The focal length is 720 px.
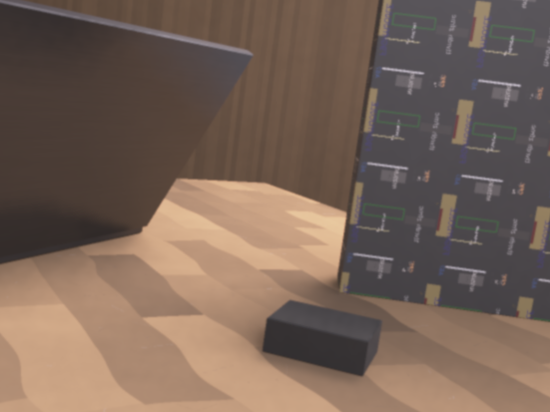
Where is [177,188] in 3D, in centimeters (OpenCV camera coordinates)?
(-14.3, -2.6, 105.2)

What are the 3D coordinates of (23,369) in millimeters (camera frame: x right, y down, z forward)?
(-132, 86, 375)

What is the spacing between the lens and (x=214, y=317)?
0.499 m

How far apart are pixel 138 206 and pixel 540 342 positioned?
0.372 metres

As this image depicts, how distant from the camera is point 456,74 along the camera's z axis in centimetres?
57.4

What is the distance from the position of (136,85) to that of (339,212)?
0.526 meters

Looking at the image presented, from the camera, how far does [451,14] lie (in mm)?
567

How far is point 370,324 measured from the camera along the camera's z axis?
0.456 metres

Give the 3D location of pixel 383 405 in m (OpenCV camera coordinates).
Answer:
(0.059, 0.108, 0.393)

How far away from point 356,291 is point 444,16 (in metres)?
0.232

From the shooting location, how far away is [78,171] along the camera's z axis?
0.559 m

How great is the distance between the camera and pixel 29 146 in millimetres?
488

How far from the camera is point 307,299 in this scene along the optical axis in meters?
0.573

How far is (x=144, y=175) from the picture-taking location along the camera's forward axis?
25.63 inches

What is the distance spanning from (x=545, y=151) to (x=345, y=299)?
19.8 centimetres

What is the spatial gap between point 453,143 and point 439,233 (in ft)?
0.245

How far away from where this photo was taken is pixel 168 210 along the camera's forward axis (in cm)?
86.6

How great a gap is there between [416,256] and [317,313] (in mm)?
163
